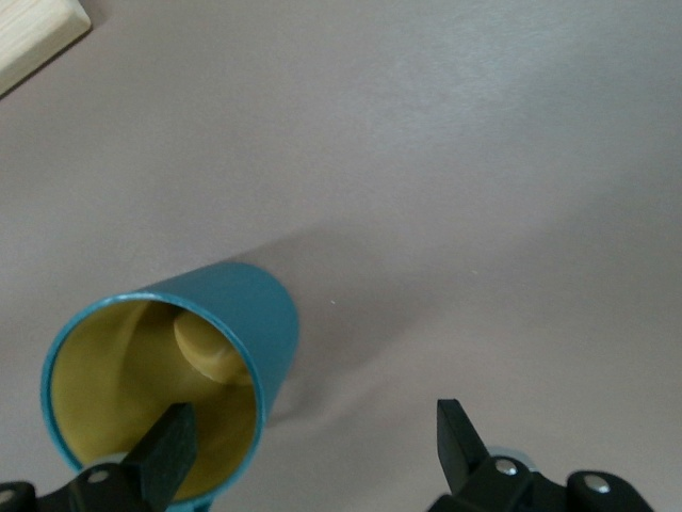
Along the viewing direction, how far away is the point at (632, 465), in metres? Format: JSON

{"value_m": 0.232}

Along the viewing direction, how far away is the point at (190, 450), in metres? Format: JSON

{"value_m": 0.145}

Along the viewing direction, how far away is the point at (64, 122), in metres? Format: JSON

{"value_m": 0.228}

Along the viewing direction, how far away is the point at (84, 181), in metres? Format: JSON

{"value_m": 0.232}

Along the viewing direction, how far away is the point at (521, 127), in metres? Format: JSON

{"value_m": 0.215}

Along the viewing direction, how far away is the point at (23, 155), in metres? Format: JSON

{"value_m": 0.232}

